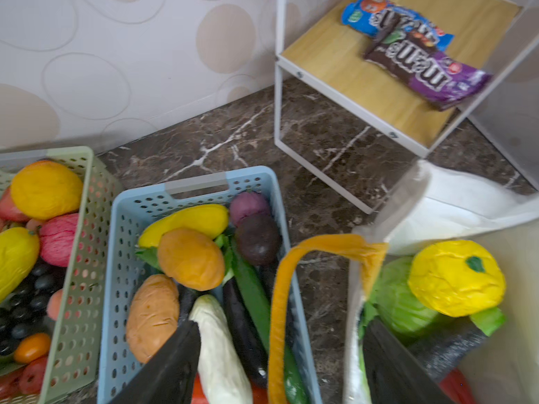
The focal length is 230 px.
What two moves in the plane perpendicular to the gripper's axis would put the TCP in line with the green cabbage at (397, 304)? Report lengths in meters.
0.13 m to the right, 0.12 m down.
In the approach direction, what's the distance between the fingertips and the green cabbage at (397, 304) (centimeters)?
About 12 cm.
